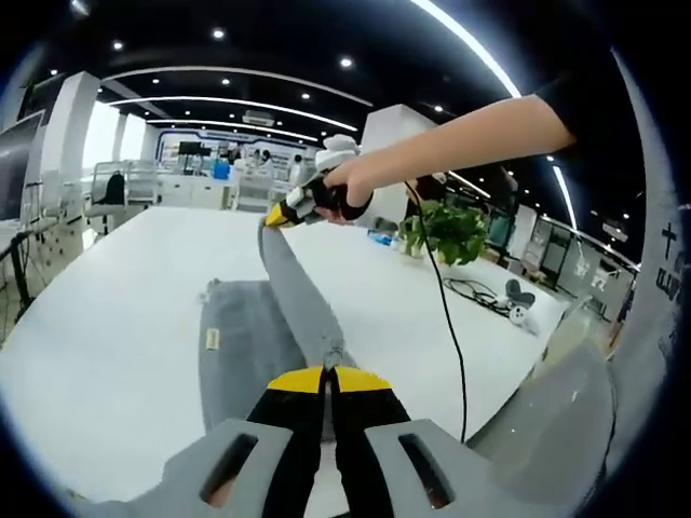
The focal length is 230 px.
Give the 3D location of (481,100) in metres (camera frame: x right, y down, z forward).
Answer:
(2.162, -2.424, 2.265)

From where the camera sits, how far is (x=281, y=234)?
365mm

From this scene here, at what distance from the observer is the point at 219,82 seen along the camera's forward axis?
3.056 meters

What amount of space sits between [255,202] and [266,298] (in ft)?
8.207

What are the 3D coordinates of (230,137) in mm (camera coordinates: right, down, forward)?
(-2921, -3428, 5127)

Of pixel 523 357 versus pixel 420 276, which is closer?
pixel 523 357

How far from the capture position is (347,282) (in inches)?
22.84

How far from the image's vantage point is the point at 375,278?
2.120 ft

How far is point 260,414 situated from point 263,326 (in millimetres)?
289

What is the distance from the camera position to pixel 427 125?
3224mm

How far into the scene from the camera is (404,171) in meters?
0.256

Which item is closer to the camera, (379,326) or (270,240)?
(270,240)

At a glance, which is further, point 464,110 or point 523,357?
point 464,110

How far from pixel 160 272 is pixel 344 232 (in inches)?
35.21

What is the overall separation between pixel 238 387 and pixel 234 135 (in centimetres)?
668.7

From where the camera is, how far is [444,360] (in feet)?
1.143

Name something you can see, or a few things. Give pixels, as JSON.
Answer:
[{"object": "desk", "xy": [109, 313]}]

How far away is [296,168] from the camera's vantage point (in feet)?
12.564
